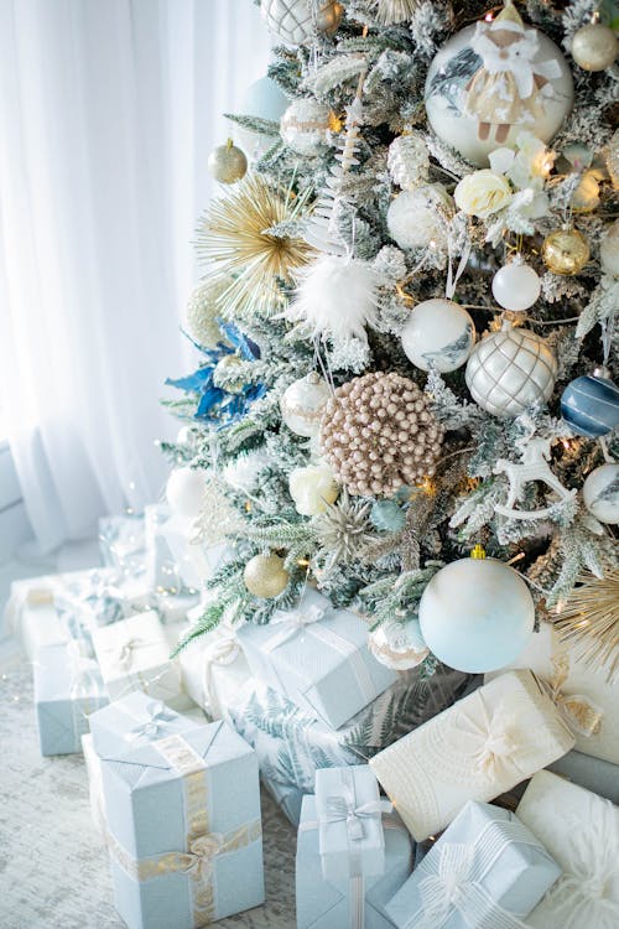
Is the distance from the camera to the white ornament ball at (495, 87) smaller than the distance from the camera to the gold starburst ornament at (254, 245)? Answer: yes
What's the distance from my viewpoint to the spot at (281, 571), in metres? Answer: Somewhere near 1.721 metres.
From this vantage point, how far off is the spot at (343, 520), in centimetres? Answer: About 163.2 centimetres from the camera.
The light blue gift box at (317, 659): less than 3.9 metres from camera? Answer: yes
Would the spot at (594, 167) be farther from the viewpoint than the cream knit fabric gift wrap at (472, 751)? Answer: no
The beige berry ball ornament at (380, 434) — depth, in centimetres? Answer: 150.8 centimetres.
